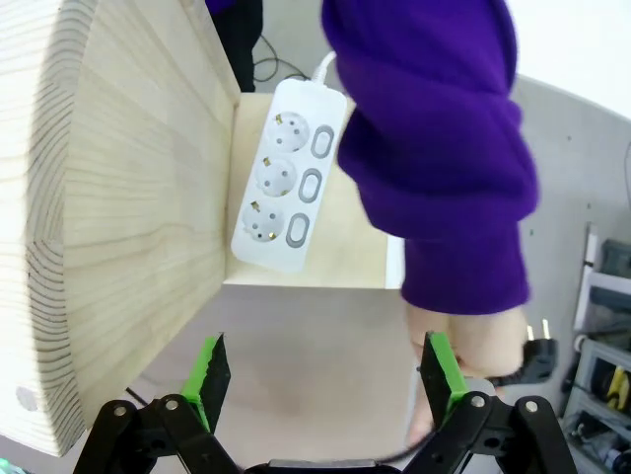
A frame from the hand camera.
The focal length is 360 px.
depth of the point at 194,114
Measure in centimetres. 21.1 centimeters
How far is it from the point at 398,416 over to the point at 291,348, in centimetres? 17.8 centimeters
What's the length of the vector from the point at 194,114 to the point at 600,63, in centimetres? 68.6 centimeters
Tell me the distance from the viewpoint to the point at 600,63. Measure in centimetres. 44.0 centimeters
